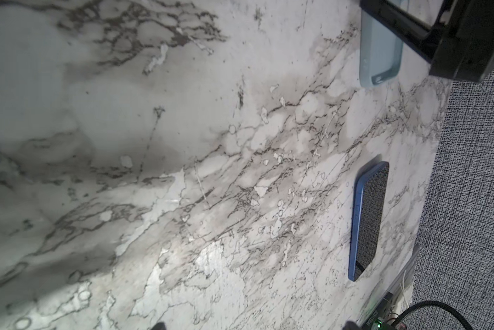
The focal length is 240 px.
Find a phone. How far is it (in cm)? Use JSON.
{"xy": [371, 183], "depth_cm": 27.6}
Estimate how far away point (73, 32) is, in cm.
8.2
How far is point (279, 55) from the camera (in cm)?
14.8
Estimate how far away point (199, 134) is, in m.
0.12
